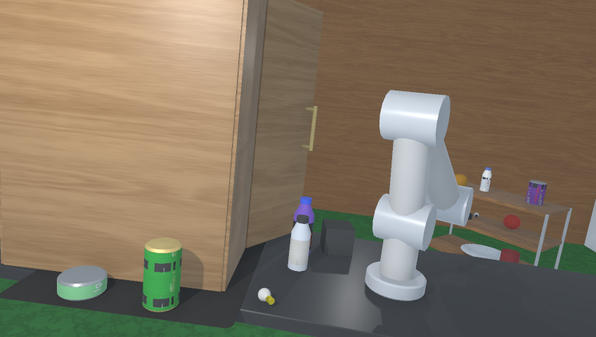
between the can at (81, 283) and the box at (337, 237) which is further from camera
[A] the can
[B] the box
[B] the box

How far does the camera sit from the bulb at (266, 295)?
[A] 13cm
[B] 24cm
[C] 81cm
[D] 44cm
[C] 81cm

which one closer to camera, the surface at (374, 243) or the surface at (203, 12)?
[A] the surface at (374, 243)
[B] the surface at (203, 12)
[B] the surface at (203, 12)

Tell me how far into the scene the surface at (216, 230) sits, measured from the camera.
[A] 82cm
[B] 49cm
[C] 29cm
[A] 82cm

How far away from the viewer does the surface at (11, 151) sit?
[A] 153cm
[B] 81cm
[B] 81cm

which one is more distant the surface at (153, 264) or the surface at (424, 246)
[A] the surface at (424, 246)
[B] the surface at (153, 264)
[A] the surface at (424, 246)

